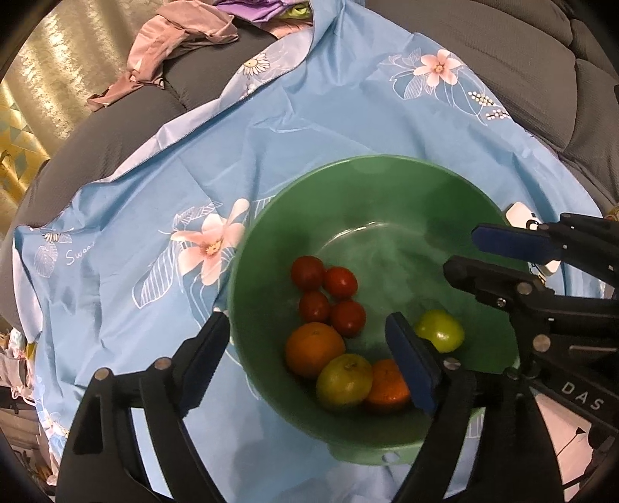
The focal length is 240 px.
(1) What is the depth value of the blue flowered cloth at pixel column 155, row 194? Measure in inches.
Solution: 13.6
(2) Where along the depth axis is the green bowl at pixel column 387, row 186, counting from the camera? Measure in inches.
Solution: 7.6
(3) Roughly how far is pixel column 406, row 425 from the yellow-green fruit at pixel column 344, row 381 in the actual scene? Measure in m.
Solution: 0.051
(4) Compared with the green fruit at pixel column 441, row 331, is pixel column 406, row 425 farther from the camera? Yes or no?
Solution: no
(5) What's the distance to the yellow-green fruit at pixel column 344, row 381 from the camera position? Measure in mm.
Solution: 123
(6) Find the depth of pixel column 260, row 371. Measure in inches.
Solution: 5.0
